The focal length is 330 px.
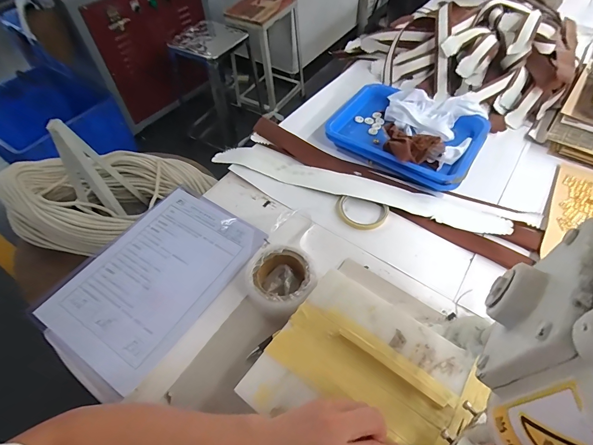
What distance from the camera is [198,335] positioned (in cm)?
46.2

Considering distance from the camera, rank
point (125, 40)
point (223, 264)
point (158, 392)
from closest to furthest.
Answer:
point (158, 392), point (223, 264), point (125, 40)

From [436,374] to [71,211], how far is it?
83.0 centimetres

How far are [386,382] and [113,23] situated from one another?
1.521m

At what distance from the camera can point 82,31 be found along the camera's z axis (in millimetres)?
1250

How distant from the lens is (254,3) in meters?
1.454

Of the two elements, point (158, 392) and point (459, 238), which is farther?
point (459, 238)

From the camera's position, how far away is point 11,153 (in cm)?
126.9

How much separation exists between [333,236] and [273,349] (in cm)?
23.0

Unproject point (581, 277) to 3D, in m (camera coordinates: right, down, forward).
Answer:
(0.151, 0.029, 0.173)

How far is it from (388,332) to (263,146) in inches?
16.92

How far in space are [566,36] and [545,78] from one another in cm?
37.3

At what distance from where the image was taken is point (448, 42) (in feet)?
2.449

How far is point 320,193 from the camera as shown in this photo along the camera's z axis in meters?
0.609

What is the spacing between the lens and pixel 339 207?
0.590 meters

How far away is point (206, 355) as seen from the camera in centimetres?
44.3

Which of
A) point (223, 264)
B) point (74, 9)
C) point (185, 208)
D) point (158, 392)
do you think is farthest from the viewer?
point (74, 9)

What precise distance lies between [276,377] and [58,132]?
2.256ft

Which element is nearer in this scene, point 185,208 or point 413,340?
point 413,340

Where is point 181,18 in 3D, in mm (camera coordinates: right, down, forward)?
(-527, -929, 1492)

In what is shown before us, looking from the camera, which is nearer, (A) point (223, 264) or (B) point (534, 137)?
(A) point (223, 264)

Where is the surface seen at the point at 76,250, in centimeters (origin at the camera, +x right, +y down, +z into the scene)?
(-57.9, 7.5, 86.0)

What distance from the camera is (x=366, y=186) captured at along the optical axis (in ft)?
1.984
